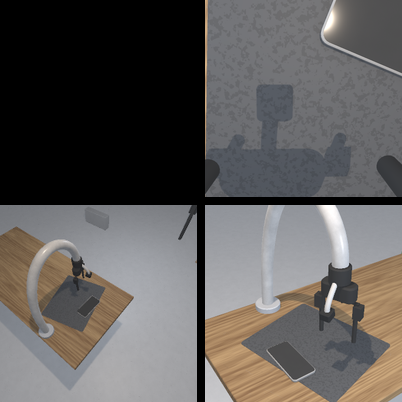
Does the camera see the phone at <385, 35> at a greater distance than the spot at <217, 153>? No
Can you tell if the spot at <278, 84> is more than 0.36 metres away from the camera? No
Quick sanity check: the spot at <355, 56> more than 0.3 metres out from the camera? No
